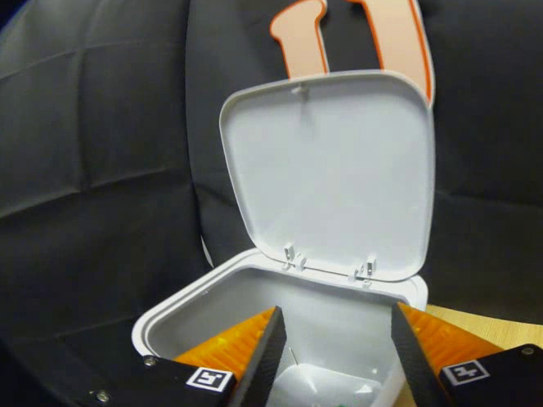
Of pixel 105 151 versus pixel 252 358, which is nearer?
pixel 252 358

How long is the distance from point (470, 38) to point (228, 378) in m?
0.46

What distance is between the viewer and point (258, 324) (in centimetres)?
13.5

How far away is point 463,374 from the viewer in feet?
0.17

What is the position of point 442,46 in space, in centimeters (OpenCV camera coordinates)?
(22.2, -25.0, 24.6)

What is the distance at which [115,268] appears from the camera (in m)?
0.65

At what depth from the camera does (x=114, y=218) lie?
608 millimetres

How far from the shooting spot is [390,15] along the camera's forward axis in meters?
0.25

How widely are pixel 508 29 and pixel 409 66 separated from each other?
0.18 meters

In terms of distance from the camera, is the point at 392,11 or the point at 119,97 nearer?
the point at 392,11

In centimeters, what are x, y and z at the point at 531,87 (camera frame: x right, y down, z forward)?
(33.0, -17.8, 18.3)

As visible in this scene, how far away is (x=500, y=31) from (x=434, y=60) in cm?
12.5

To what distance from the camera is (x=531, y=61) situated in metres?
0.17

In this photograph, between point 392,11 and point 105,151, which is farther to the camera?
point 105,151

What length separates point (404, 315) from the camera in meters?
0.12

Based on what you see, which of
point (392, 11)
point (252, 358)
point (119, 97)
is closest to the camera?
point (252, 358)

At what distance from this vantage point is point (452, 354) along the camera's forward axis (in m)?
0.07

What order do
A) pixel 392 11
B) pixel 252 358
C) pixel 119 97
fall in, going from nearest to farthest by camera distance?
pixel 252 358
pixel 392 11
pixel 119 97

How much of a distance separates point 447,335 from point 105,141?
2.316ft

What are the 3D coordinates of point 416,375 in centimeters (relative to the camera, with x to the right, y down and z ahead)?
(5.6, 8.7, 7.8)

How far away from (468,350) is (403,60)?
0.36m

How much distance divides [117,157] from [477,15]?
30.48 inches

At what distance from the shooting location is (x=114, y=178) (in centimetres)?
57.8
